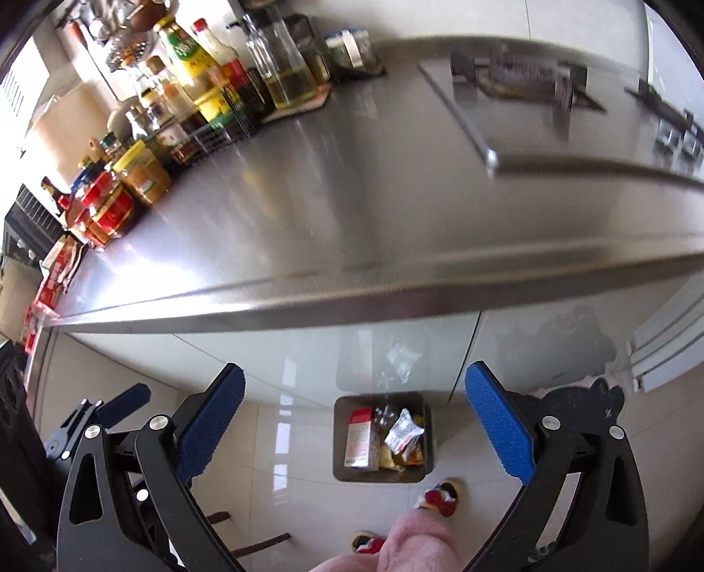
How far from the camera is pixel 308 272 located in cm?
17.4

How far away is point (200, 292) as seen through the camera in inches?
7.76

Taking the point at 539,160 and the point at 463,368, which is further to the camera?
the point at 463,368

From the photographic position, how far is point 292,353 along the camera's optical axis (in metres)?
0.33

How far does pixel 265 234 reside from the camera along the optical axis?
20.9 centimetres

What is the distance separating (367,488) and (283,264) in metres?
0.87

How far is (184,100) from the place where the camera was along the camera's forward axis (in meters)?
0.31

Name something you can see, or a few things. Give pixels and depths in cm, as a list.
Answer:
- small square bin (340, 437): 53.3 cm
- crumpled snack wrapper (404, 431): 51.1 cm

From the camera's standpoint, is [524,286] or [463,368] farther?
[463,368]

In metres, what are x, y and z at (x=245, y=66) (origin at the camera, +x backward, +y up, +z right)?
(-0.339, 0.391, -0.189)

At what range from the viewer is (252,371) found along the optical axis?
1.474 feet

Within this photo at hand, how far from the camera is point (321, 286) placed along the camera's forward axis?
0.16 metres

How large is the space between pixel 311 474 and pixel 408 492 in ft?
1.12

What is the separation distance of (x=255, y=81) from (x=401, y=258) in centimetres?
46.4

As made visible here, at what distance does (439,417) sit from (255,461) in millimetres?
715

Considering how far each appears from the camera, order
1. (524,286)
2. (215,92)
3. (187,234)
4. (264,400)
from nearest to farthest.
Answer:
1. (524,286)
2. (187,234)
3. (215,92)
4. (264,400)

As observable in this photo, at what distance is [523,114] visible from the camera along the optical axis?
199mm

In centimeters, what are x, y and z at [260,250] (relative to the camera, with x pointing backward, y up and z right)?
(-19.9, 2.7, -6.9)
